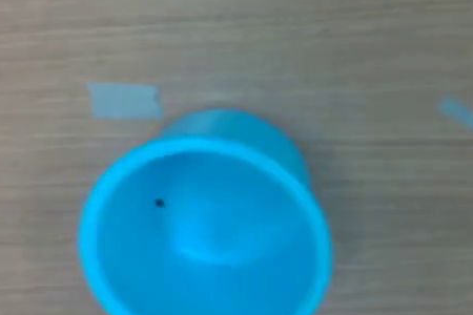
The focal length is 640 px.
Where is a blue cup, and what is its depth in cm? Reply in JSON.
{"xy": [205, 236], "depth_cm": 32.6}
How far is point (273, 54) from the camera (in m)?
0.297
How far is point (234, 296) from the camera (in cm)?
30.1
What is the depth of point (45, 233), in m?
0.336
